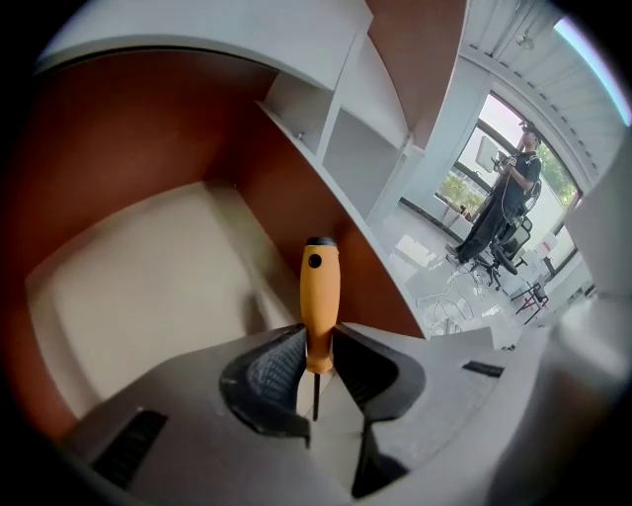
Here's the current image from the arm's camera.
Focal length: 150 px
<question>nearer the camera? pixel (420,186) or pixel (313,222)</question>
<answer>Pixel (313,222)</answer>
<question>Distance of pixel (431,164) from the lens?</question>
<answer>Approx. 71.1 inches</answer>
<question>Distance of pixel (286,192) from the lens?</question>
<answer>Approx. 4.9 inches</answer>
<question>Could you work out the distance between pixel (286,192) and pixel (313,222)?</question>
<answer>Approx. 1.5 inches</answer>
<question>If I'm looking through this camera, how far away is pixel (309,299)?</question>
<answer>Approx. 4.0 inches</answer>
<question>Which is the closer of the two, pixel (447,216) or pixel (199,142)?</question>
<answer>Pixel (199,142)</answer>
